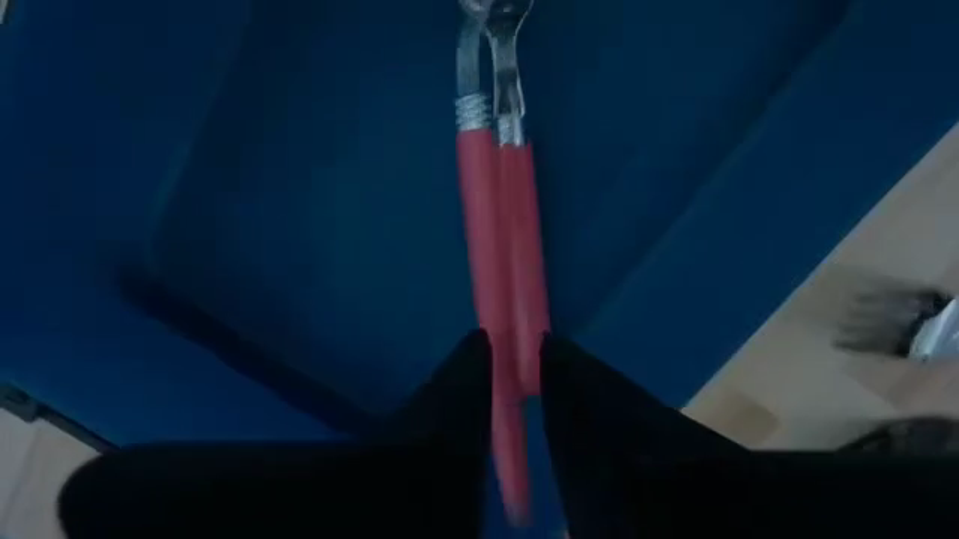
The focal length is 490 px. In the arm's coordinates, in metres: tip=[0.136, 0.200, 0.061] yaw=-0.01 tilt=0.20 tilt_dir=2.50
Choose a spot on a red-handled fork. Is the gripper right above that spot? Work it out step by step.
Red-handled fork: at (519, 225)
Going straight down, the gripper lands at: (541, 287)
Offset right in the picture ≈ -0.007 m
Offset up in the picture ≈ 0.022 m
Picture right, in the arm's axes = (cos(yaw), sin(yaw)) = (cos(-0.01), sin(-0.01)) = (1.000, -0.010)
Picture up, in the arm's axes = (-sin(yaw), cos(yaw)) = (0.010, 1.000)
Move = offset right * picture right + offset up * picture up = -0.007 * (1.000, -0.010) + 0.022 * (0.010, 1.000) = (-0.007, 0.022) m
Target = tip + move = (0.136, 0.200) + (-0.007, 0.022) = (0.129, 0.222) m
Length of the move = sqrt((-0.007)^2 + 0.022^2) = 0.023 m
Lined up (within 0.02 m)? 0.023 >= 0.02, so no
